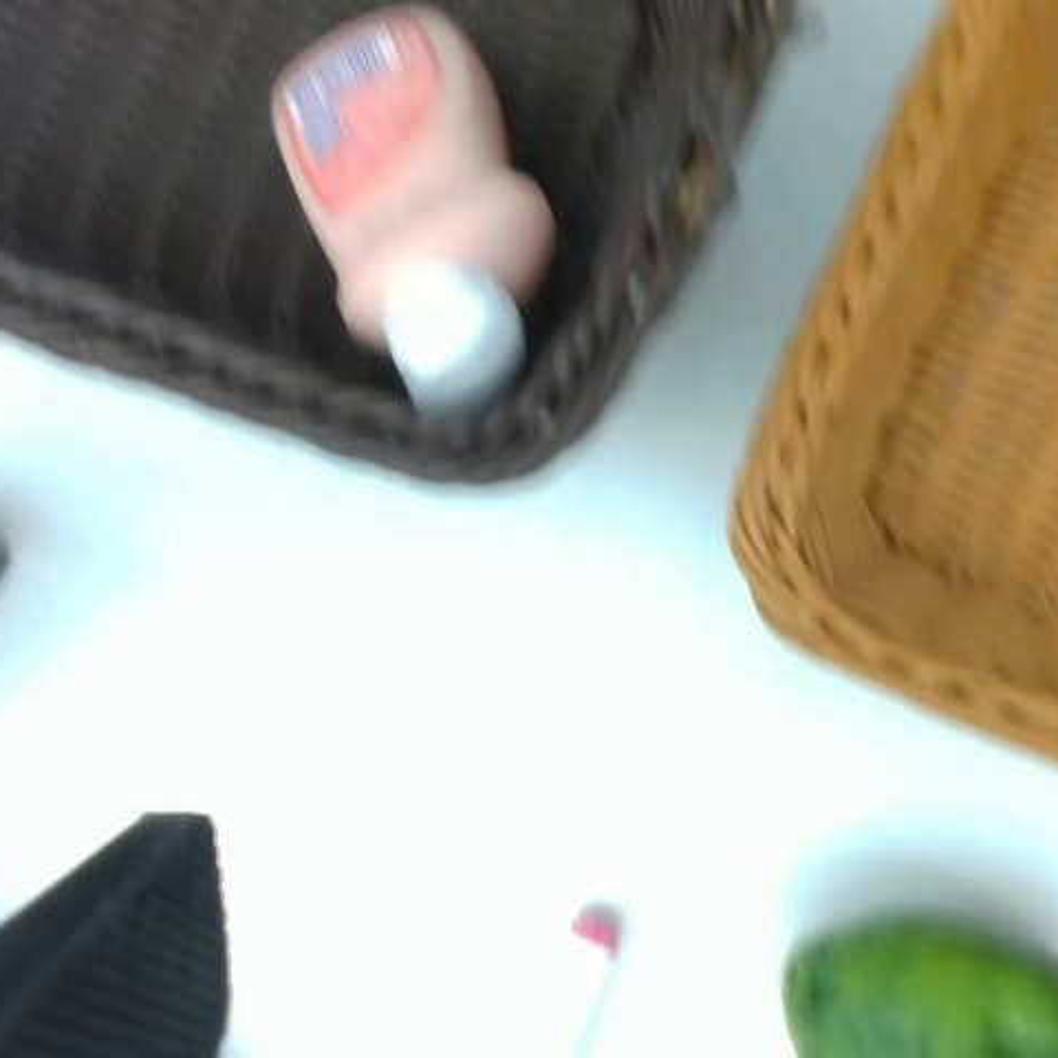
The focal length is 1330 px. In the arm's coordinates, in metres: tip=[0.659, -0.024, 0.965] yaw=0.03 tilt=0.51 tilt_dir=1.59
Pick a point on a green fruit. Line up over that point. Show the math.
Green fruit: at (909, 986)
Spot straight below the gripper: (634, 751)
Error right in the picture ≈ 0.060 m
Error up in the picture ≈ -0.049 m
Picture right, in the arm's axes = (cos(yaw), sin(yaw)) = (cos(0.03), sin(0.03)) = (1.000, 0.030)
Picture up, in the arm's axes = (-sin(yaw), cos(yaw)) = (-0.030, 1.000)
Move = error right × picture right + error up × picture up = 0.060 × (1.000, 0.030) + (-0.049) × (-0.030, 1.000) = (0.061, -0.047) m
Target = tip + move = (0.659, -0.024) + (0.061, -0.047) = (0.720, -0.071) m
Length of the move = √(0.061² + (-0.047)²) = 0.077 m
Lined up before moving (within 0.02 m)? 0.077 ≥ 0.02, so no
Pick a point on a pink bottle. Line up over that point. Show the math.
Pink bottle: at (389, 122)
Spot straight below the gripper: (634, 751)
Error right in the picture ≈ -0.055 m
Error up in the picture ≈ 0.146 m
Picture right, in the arm's axes = (cos(yaw), sin(yaw)) = (cos(0.03), sin(0.03)) = (1.000, 0.030)
Picture up, in the arm's axes = (-sin(yaw), cos(yaw)) = (-0.030, 1.000)
Move = error right × picture right + error up × picture up = -0.055 × (1.000, 0.030) + 0.146 × (-0.030, 1.000) = (-0.059, 0.144) m
Target = tip + move = (0.659, -0.024) + (-0.059, 0.144) = (0.600, 0.120) m
Length of the move = √((-0.059)² + 0.144²) = 0.156 m
Lined up before moving (within 0.02 m)? 0.156 ≥ 0.02, so no
